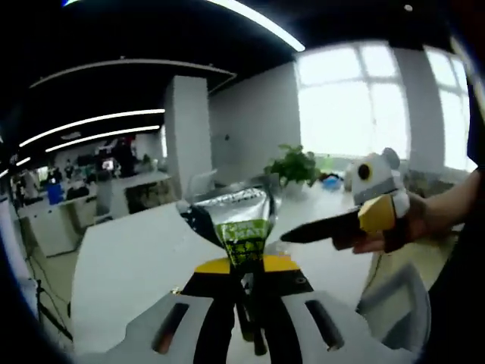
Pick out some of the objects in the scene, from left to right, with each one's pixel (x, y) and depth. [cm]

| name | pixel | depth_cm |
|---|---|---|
| green potted plant | [296, 167] | 98.5 |
| blue plastic object | [332, 183] | 114.0 |

